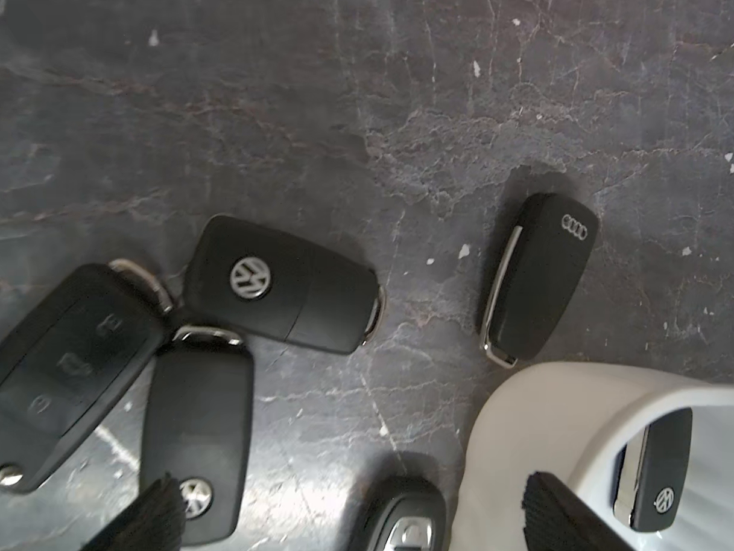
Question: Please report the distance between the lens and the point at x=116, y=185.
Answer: 12.7cm

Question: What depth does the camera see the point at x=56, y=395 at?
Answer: 11.4cm

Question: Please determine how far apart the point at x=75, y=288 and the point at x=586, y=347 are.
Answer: 21.6cm

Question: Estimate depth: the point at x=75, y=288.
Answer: 11.4cm

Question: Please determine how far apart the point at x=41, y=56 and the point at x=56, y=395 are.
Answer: 9.4cm

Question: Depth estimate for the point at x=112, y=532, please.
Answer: 7.5cm

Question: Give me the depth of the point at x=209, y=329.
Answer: 13.2cm

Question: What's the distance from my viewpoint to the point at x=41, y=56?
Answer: 11.7cm

